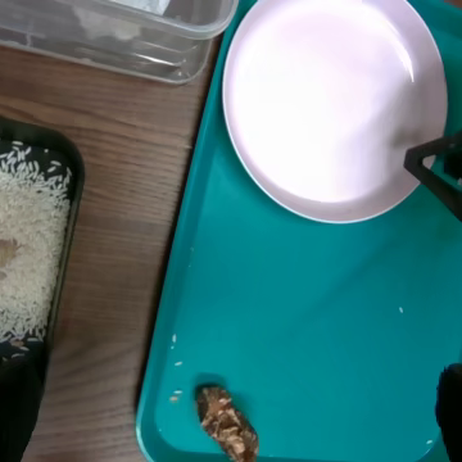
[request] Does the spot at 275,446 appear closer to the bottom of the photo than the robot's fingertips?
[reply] Yes.
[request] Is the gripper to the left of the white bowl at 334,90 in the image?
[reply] Yes
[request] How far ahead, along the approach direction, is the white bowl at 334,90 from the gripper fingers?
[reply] 27.1 cm more.
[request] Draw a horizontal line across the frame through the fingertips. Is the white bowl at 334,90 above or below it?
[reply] In the frame, the white bowl at 334,90 is above the fingertips.
